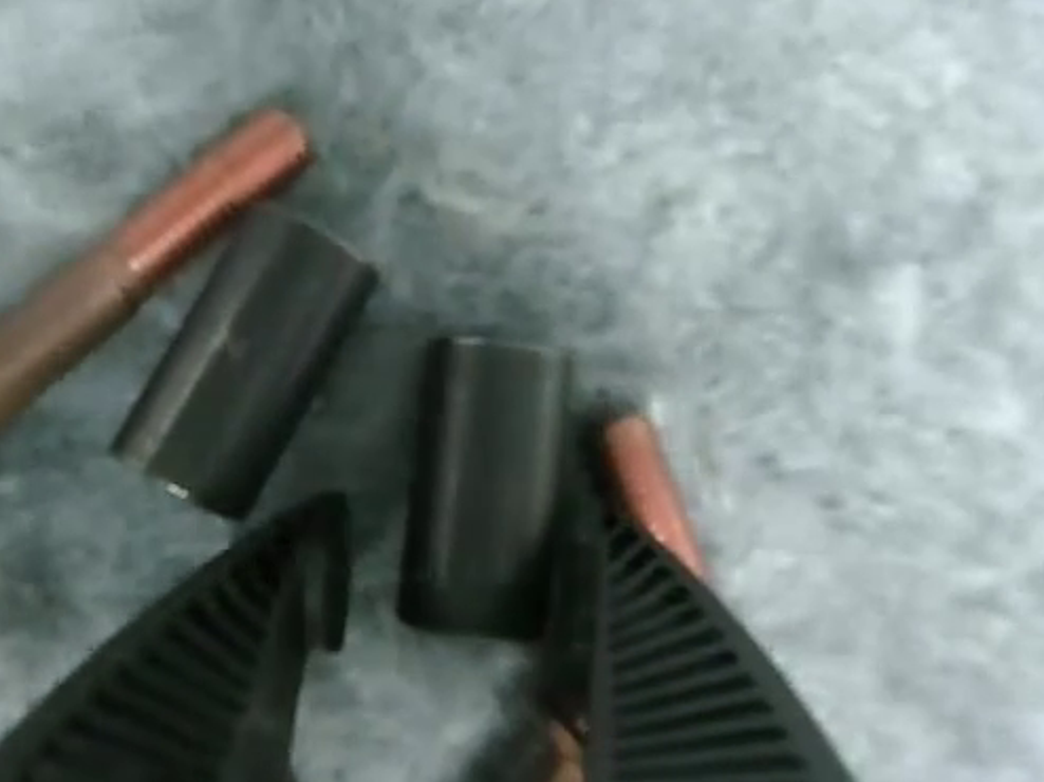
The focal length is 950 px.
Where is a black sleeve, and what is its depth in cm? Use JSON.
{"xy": [487, 487], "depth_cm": 11.0}
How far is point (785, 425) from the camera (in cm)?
12.4
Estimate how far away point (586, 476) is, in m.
0.121
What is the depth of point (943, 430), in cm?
12.6
